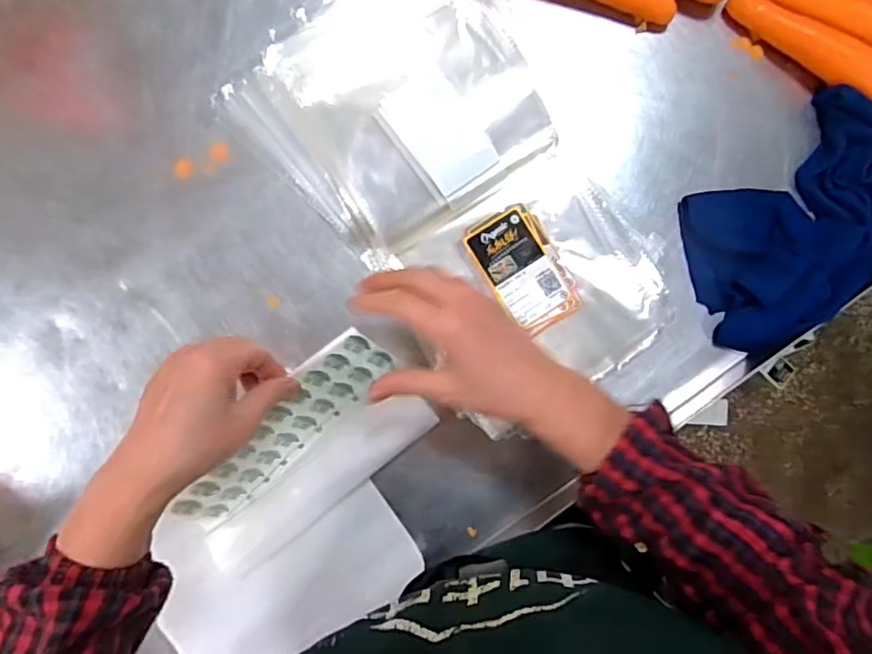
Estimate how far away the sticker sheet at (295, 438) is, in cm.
48.6
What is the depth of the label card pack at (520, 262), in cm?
54.1
